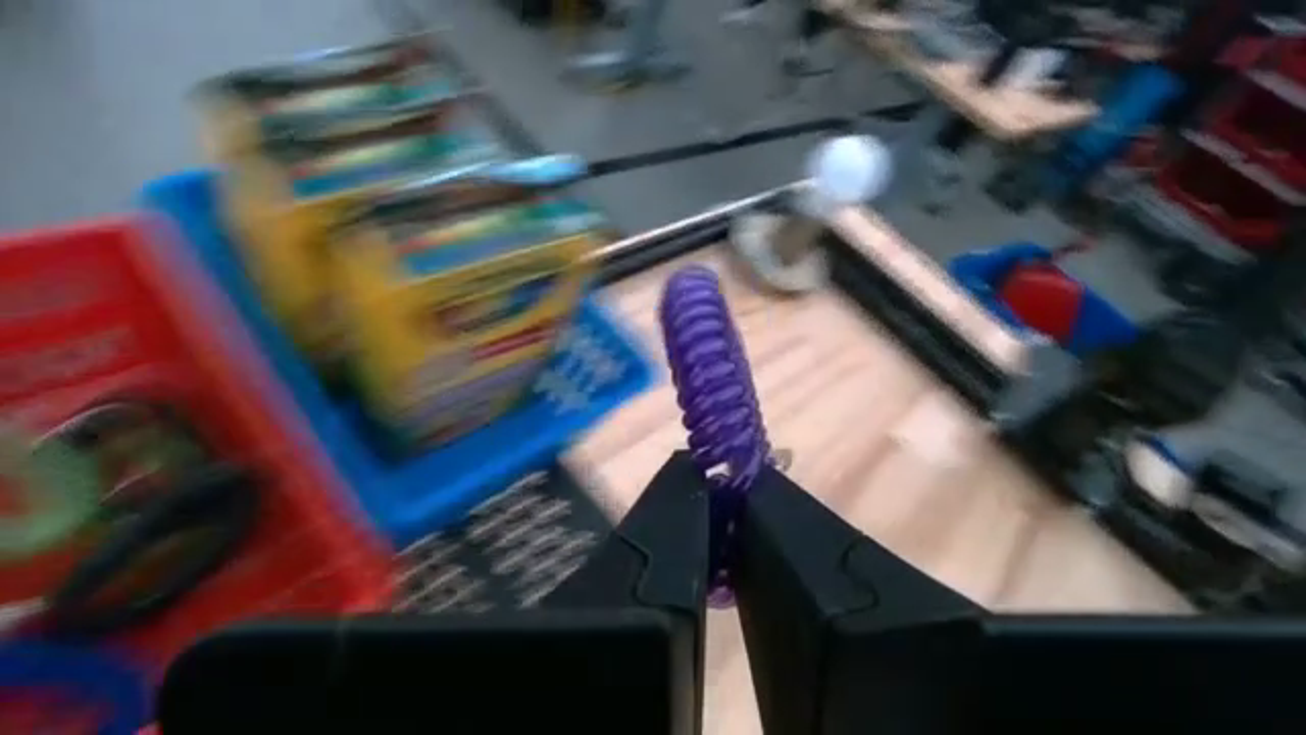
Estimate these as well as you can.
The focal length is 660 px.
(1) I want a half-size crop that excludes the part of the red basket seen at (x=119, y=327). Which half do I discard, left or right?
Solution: Left.
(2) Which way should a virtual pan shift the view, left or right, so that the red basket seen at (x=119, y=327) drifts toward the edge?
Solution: Right.
